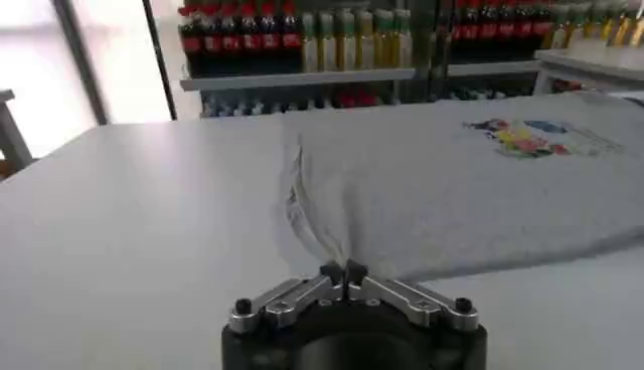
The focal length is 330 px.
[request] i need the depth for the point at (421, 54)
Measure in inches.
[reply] 48.5in
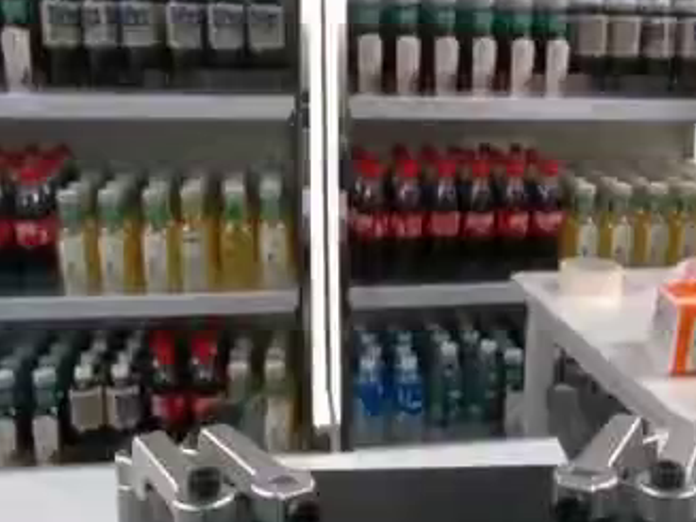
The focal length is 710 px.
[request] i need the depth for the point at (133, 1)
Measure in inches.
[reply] 50.2in
